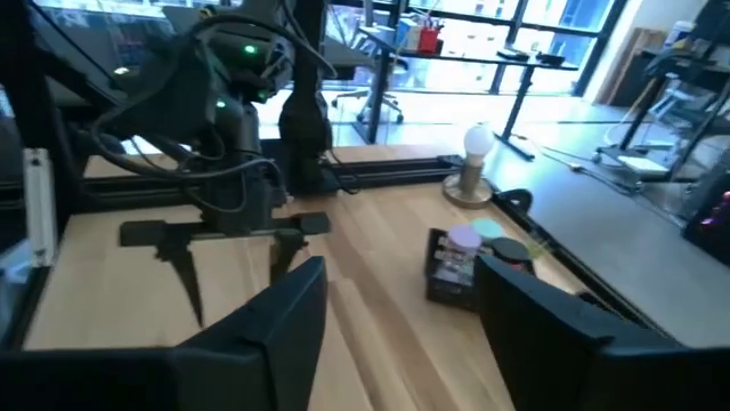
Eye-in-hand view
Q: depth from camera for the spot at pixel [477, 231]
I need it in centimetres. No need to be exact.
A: Looks like 49 centimetres.
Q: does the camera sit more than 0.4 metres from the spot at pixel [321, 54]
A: yes
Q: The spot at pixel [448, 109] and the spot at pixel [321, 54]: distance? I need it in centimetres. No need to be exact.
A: The distance is about 342 centimetres.
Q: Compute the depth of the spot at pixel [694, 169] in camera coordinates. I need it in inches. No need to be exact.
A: Close to 123 inches.
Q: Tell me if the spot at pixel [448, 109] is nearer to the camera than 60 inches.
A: no
